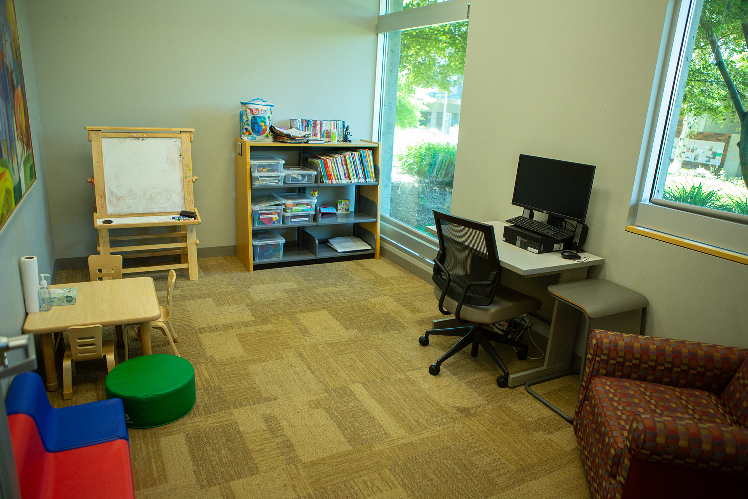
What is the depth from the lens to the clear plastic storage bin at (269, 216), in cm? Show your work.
Edges: (252, 217), (282, 214)
True size across the line of sight ≈ 28.7 cm
Size in pixels = √((282 − 252)² + (217 − 214)²) = 30 px
Focal length ≈ 490 px
Distance from the camera = focal length × true size ÷ size in pixels = 490 × 28.7 ÷ 30 = 468.8 cm
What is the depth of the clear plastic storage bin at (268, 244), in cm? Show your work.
Edges: (252, 242), (285, 242)
True size across the line of sight ≈ 32.0 cm
Size in pixels = 285 − 252 = 33 px
Distance from the camera = focal length × true size ÷ size in pixels = 490 × 32.0 ÷ 33 = 475.2 cm
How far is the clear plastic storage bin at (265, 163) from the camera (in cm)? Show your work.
Edges: (250, 162), (284, 162)
True size across the line of sight ≈ 32.3 cm
Size in pixels = 284 − 250 = 34 px
Distance from the camera = focal length × true size ÷ size in pixels = 490 × 32.3 ÷ 34 = 465.5 cm
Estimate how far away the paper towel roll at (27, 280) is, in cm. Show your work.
Edges: (27, 256), (34, 312)
True size across the line of sight ≈ 29.4 cm
Size in pixels = √((34 − 27)² + (312 − 256)²) = 56 px
Distance from the camera = focal length × true size ÷ size in pixels = 490 × 29.4 ÷ 56 = 257.2 cm
